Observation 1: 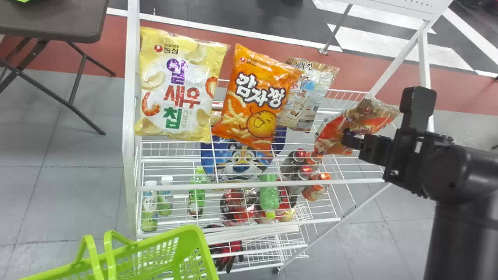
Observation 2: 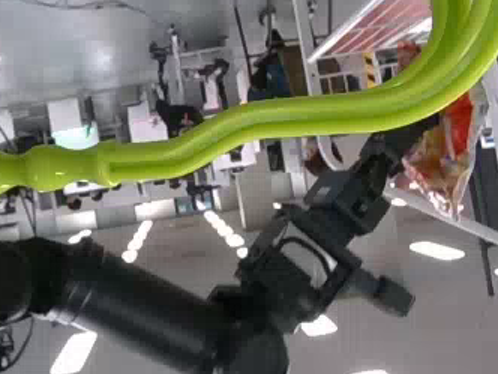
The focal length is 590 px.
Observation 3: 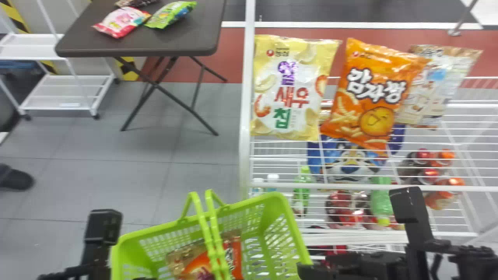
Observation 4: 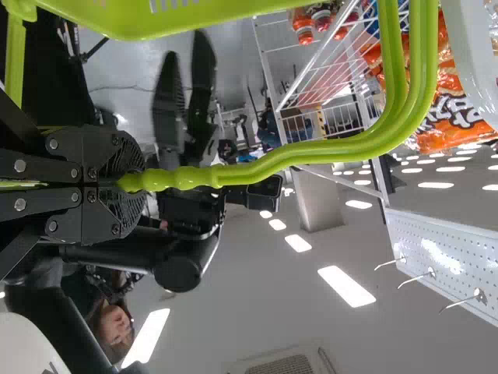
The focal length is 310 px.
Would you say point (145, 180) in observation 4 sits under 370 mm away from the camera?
yes
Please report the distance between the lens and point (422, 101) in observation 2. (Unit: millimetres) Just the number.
198
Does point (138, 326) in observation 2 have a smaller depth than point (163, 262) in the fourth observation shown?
no
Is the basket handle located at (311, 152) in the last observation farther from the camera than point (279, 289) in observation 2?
no
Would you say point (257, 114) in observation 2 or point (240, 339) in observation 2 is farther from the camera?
point (240, 339) in observation 2
